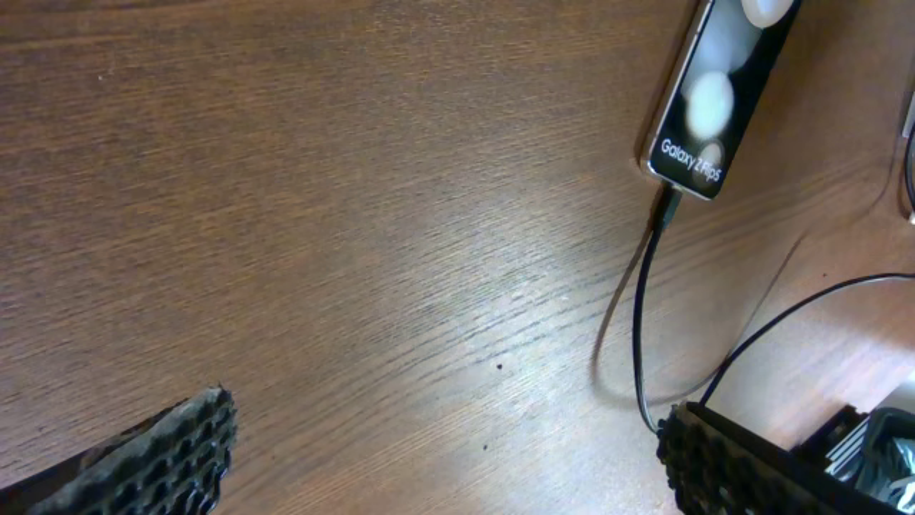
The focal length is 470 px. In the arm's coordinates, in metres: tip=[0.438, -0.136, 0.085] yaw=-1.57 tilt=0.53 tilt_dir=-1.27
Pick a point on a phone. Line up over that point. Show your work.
Phone: at (738, 29)
Spot straight below the gripper: (330, 279)
Gap right in the picture: about 0.213 m
Gap up in the picture: about 0.103 m
Picture right, in the arm's axes = (cos(yaw), sin(yaw)) = (cos(-1.57), sin(-1.57)) = (0.001, -1.000)
Picture up, in the arm's axes = (-sin(yaw), cos(yaw)) = (1.000, 0.001)
Move = gap right * picture right + gap up * picture up = 0.213 * (0.001, -1.000) + 0.103 * (1.000, 0.001) = (0.103, -0.213) m
Target = tip + move = (0.438, -0.136) + (0.103, -0.213) = (0.541, -0.349) m
Length of the move = sqrt(0.103^2 + (-0.213)^2) = 0.237 m
Lined up to begin with (within 0.02 m)? 0.237 >= 0.02, so no
